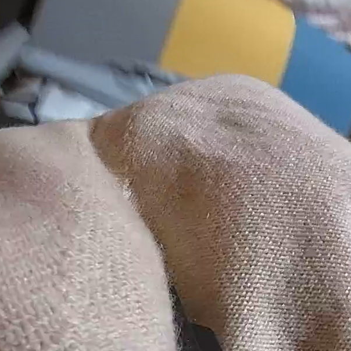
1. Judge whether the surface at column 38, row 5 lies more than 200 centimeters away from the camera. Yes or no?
no
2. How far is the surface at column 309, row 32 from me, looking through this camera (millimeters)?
1098 millimeters
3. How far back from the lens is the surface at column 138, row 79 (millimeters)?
917 millimeters
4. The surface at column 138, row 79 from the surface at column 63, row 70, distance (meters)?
0.196 meters
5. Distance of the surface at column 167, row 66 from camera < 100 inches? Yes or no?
yes
